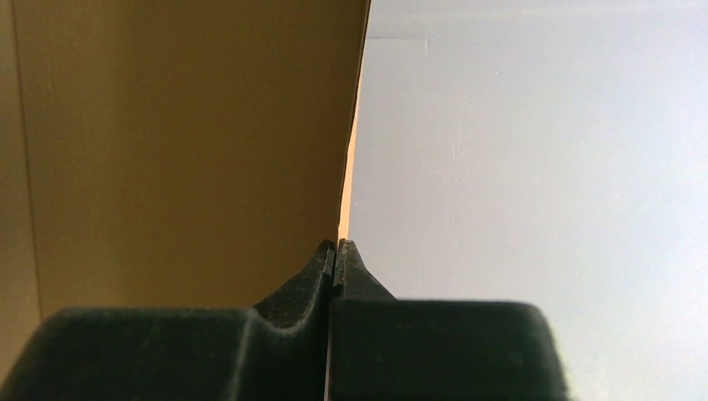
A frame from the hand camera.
I need the actual distance from the spot at column 518, row 73 to the spot at column 573, row 174, not the on-screen one.
[a] 115 millimetres
[b] 171 millimetres
b
For this image, determine the depth of the spot at column 270, row 211.
[a] 187 millimetres
[b] 113 millimetres
[c] 510 millimetres
[d] 308 millimetres
a
Length of the straight line joining the spot at column 359, row 17 and the spot at column 271, row 188?
[a] 91 millimetres
[b] 22 millimetres
[c] 45 millimetres
[d] 184 millimetres
a
Find the real distance, not the image one, between the spot at column 493, row 82 and the spot at column 661, row 226.
[a] 697 millimetres
[b] 333 millimetres
b
Depth to the spot at column 518, row 73, please.
[a] 772 millimetres
[b] 1138 millimetres
[c] 1678 millimetres
[d] 523 millimetres
d
Which is further into the scene, the spot at column 359, row 17 or the spot at column 493, row 82?
[a] the spot at column 359, row 17
[b] the spot at column 493, row 82
b
How much farther into the scene does the spot at column 573, row 174 lie than the spot at column 271, row 188?
[a] 75 millimetres
[b] 354 millimetres
[c] 163 millimetres
[d] 771 millimetres
b
